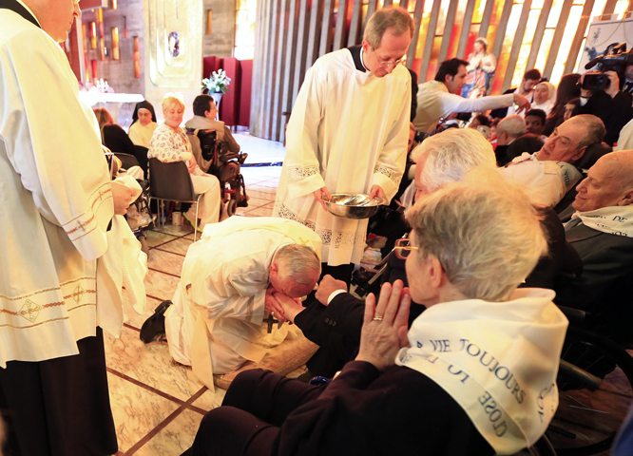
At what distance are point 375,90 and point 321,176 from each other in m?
0.63

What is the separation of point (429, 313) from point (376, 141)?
6.27 feet

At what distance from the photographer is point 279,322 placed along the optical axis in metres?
2.26

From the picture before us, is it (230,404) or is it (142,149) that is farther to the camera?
(142,149)

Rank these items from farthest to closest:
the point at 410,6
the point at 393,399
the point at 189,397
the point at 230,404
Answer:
the point at 410,6, the point at 189,397, the point at 230,404, the point at 393,399

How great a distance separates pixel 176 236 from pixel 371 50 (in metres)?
3.03

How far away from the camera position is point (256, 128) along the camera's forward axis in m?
15.2

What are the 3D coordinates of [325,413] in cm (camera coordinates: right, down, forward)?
(2, 42, 91)

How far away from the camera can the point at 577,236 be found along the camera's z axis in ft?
6.96

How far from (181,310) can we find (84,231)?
1188mm

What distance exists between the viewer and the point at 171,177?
4.04m

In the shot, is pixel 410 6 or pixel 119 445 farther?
pixel 410 6

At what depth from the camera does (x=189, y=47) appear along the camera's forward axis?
11000mm

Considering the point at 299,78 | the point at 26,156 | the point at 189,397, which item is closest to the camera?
the point at 26,156

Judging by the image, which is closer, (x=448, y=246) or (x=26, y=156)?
(x=448, y=246)

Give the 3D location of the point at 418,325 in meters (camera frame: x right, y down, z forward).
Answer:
(0.23, 0.22, 0.91)

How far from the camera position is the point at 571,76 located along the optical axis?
432cm

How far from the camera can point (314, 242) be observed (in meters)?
2.36

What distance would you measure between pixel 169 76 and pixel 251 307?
10940 mm

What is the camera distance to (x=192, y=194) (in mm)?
4109

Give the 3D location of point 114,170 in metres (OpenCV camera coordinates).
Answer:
(-1.04, -0.30, 2.08)

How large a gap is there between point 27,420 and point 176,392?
30.4 inches

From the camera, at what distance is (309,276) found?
6.07ft
